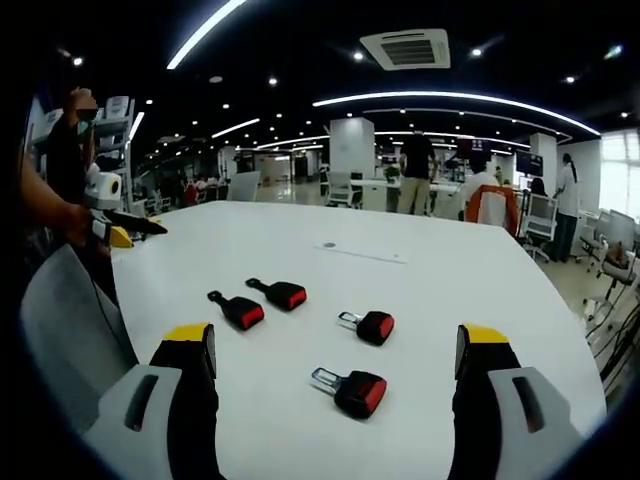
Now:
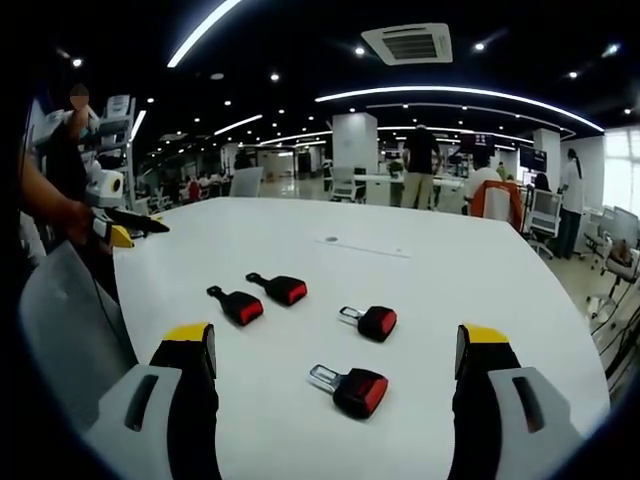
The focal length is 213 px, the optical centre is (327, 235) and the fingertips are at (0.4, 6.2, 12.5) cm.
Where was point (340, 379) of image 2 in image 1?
[341, 381]
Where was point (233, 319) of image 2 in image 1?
[234, 324]
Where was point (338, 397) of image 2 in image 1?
[339, 398]
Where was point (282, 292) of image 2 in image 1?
[282, 297]
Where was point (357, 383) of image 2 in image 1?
[358, 385]
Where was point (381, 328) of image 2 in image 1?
[379, 332]
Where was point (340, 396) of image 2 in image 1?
[341, 397]
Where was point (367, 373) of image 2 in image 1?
[367, 375]
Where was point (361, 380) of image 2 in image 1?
[362, 382]
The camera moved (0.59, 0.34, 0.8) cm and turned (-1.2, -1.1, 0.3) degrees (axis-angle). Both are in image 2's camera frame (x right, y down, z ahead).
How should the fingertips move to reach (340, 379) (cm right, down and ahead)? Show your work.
In image 1: (341, 381)
Lens distortion: too large to triangulate
Depth: about 19.6 cm
Right of the camera: about 1.5 cm
Down from the camera: about 15.9 cm
Offset = (right, down, depth) - fingertips = (1.5, 15.9, 19.6) - (0.4, 6.2, 12.5) = (1.1, 9.7, 7.1) cm
Between the fingers? no
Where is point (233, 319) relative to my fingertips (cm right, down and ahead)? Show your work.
In image 1: (234, 324)
Lens distortion: too large to triangulate
Depth: about 30.6 cm
Right of the camera: about -15.4 cm
Down from the camera: about 13.8 cm
Offset = (right, down, depth) - fingertips = (-15.4, 13.8, 30.6) - (0.4, 6.2, 12.5) = (-15.8, 7.6, 18.1) cm
Between the fingers? no
